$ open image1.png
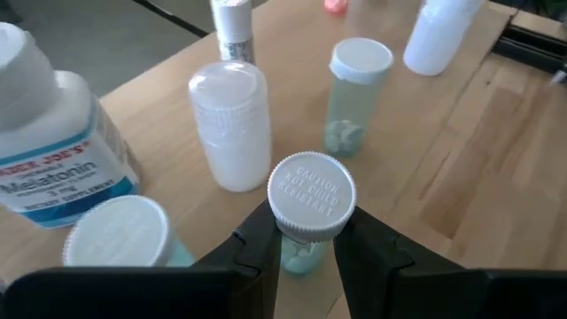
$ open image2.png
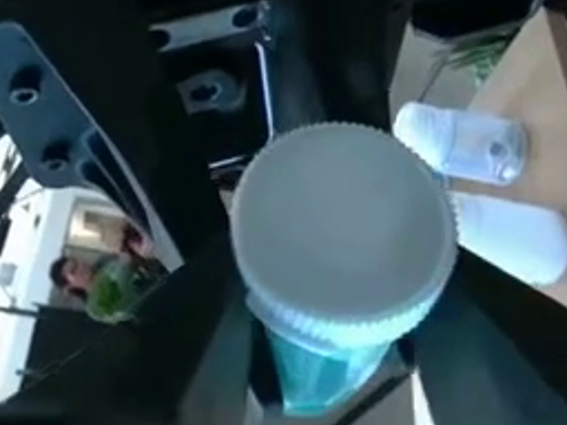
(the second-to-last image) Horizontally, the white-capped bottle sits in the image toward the right.
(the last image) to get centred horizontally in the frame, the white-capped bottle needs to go left.
